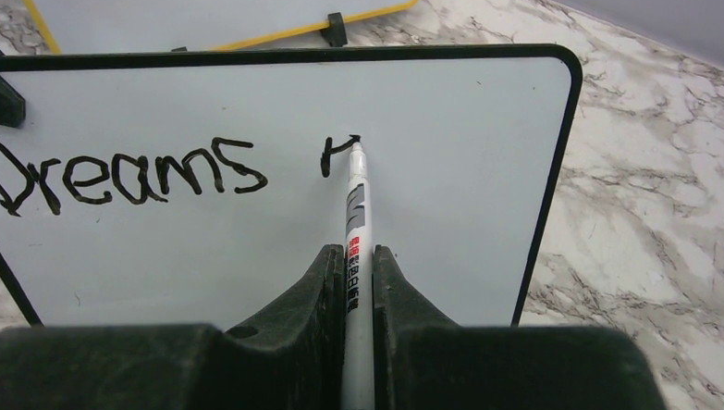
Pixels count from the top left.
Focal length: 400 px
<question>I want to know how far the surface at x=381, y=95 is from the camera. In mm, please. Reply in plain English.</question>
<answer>In this image, the depth of the surface at x=381, y=95 is roughly 184 millimetres.</answer>
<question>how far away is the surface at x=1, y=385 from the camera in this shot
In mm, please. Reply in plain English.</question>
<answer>In this image, the depth of the surface at x=1, y=385 is roughly 31 millimetres.</answer>
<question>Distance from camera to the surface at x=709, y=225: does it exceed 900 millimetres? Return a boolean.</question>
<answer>false</answer>
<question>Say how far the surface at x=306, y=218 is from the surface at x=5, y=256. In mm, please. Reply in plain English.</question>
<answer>The Euclidean distance from the surface at x=306, y=218 to the surface at x=5, y=256 measures 151 millimetres.</answer>
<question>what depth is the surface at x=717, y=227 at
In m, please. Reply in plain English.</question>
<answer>From where the picture was taken, the surface at x=717, y=227 is about 0.394 metres away.</answer>
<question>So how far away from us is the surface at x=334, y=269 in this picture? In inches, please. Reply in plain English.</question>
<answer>The surface at x=334, y=269 has a depth from the camera of 4.6 inches.</answer>
